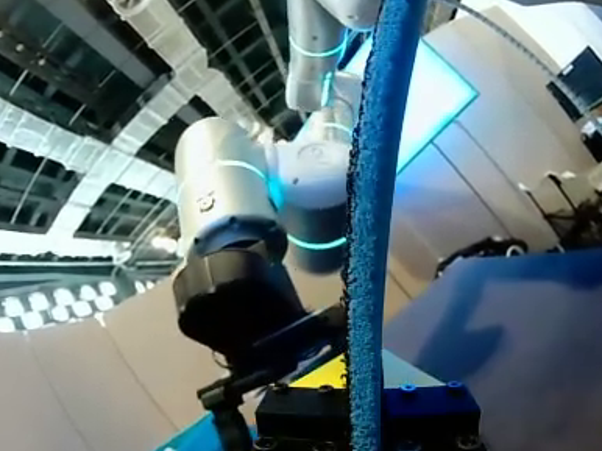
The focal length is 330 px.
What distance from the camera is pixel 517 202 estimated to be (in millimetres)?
1831

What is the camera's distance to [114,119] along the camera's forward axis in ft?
16.988

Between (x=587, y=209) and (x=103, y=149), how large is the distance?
660.3cm

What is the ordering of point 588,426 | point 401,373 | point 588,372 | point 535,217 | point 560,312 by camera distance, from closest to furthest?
point 401,373 → point 588,426 → point 588,372 → point 560,312 → point 535,217

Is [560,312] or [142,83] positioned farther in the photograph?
[142,83]

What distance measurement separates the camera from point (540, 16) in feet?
5.620

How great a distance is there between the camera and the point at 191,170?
12.38 inches

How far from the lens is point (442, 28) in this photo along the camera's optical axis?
6.521 feet

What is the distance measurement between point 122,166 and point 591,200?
21.862ft

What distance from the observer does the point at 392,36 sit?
55mm

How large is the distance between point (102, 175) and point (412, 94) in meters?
5.863

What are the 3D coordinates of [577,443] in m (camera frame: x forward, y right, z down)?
(0.119, 0.167, 0.146)

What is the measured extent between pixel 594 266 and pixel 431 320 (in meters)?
0.377

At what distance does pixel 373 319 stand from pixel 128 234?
774.4cm

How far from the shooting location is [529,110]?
1.809m

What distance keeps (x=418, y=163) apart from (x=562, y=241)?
1.125 metres

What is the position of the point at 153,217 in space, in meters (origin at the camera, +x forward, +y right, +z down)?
(6.533, -3.159, -0.161)

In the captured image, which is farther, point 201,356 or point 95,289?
point 95,289

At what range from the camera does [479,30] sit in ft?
6.238

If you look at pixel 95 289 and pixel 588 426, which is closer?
pixel 588 426

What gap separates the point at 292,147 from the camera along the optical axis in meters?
0.383

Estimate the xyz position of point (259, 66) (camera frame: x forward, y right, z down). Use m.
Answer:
(5.839, -0.911, -3.033)

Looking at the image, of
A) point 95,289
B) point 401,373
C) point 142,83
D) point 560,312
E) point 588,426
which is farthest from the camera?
point 95,289
